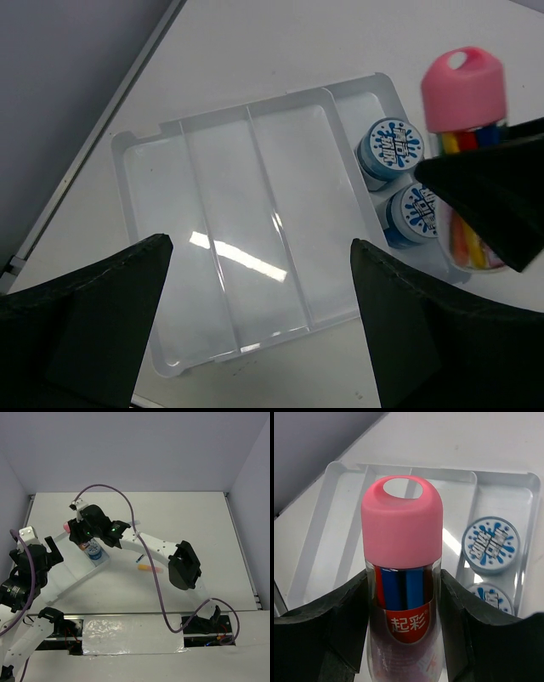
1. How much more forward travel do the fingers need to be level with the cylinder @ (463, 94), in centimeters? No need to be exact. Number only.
8
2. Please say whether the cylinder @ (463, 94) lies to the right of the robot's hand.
yes
